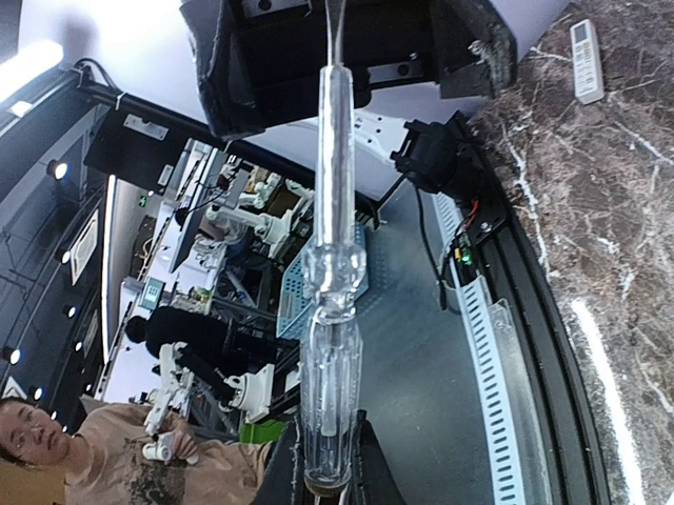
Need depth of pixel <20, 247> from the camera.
Approximately 3273 millimeters.
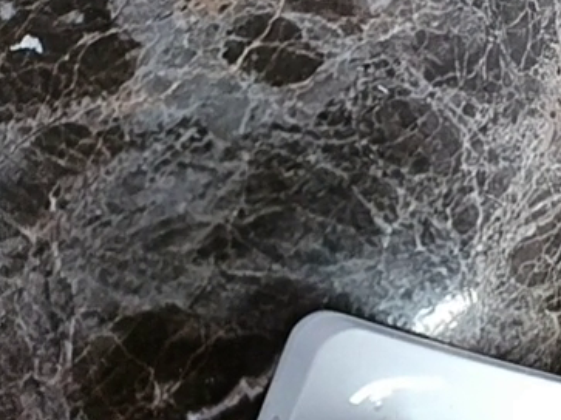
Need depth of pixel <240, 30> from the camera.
Approximately 100 millimeters.
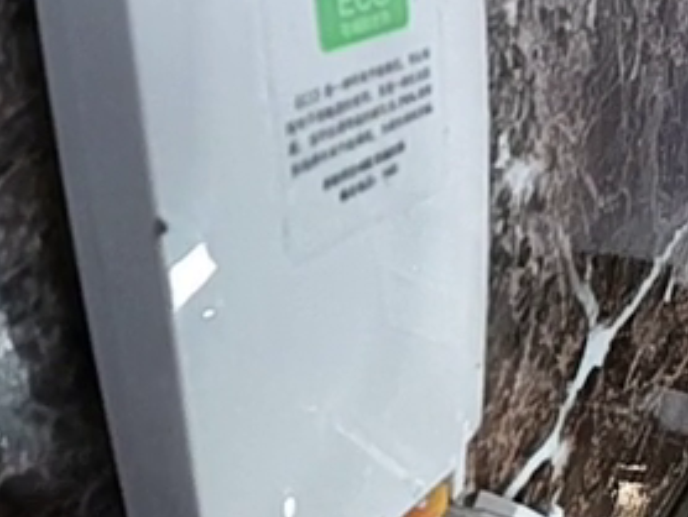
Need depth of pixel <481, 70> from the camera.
Approximately 100 millimeters.
